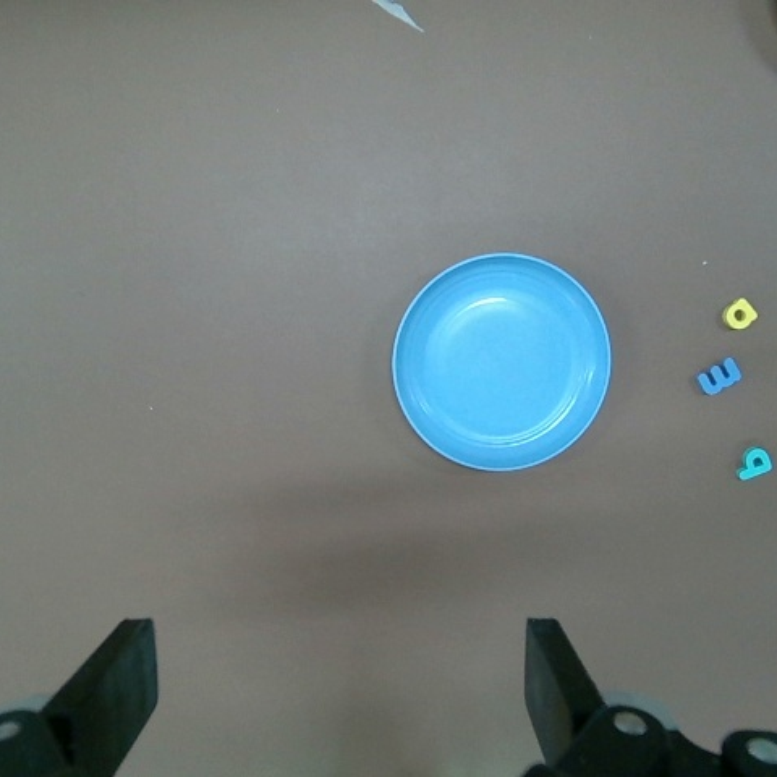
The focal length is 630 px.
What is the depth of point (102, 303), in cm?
59.2
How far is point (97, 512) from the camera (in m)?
0.618
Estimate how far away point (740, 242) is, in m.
0.572
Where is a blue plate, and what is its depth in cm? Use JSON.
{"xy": [501, 356], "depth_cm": 58.3}
